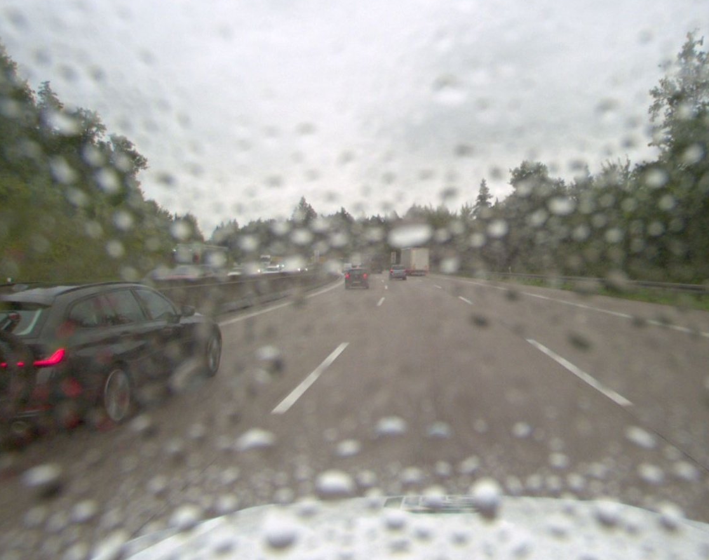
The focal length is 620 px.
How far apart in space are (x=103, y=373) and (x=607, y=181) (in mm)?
50104

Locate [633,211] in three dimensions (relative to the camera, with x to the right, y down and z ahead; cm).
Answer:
(1743, -418, 3642)

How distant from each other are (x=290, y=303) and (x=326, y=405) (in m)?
20.6

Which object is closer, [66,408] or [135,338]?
[66,408]

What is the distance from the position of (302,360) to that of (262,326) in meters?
6.42

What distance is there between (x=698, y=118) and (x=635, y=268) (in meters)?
12.2

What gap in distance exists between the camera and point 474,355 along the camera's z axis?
10.2m

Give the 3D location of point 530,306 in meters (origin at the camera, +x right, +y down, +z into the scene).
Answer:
(6.50, 0.95, 21.93)

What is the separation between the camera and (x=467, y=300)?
26580mm

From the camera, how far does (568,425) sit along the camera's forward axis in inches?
224

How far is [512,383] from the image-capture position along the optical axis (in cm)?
774

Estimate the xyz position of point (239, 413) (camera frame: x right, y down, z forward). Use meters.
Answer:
(-1.17, 1.38, 6.74)

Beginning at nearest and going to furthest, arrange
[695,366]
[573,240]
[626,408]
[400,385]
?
[626,408]
[400,385]
[695,366]
[573,240]

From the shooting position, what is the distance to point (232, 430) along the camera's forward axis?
6170 millimetres

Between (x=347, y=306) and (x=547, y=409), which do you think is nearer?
(x=547, y=409)

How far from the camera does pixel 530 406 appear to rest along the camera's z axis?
21.4ft

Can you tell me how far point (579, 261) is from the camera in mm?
48497

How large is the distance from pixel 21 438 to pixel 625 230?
3715cm

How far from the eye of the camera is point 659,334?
40.5ft

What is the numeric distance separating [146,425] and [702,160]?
2707 centimetres

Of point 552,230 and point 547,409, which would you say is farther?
point 552,230

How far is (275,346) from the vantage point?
12.4 metres

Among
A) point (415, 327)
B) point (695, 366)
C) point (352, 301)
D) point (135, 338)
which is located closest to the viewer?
point (135, 338)
